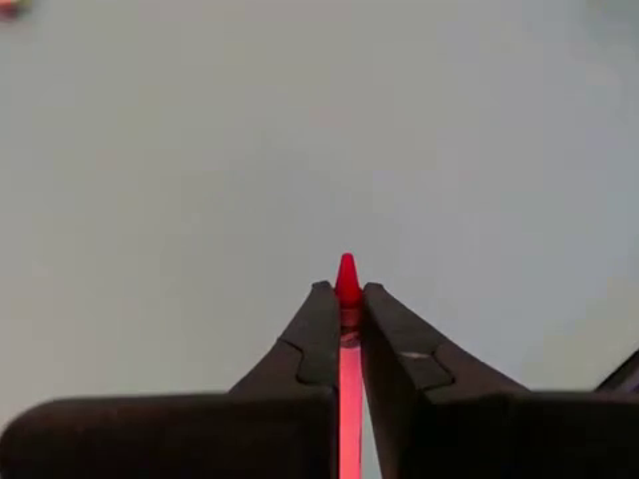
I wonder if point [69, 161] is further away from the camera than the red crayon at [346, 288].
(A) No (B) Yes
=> (B)
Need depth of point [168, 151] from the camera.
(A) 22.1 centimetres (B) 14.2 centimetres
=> (A)
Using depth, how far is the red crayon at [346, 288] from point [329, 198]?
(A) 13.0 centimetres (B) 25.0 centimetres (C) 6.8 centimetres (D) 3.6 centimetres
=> (A)
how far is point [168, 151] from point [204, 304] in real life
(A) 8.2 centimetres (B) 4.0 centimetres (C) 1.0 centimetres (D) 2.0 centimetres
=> (A)
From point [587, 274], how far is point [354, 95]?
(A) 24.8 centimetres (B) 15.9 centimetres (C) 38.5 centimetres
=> (B)
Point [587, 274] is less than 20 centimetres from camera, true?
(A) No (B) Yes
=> (A)
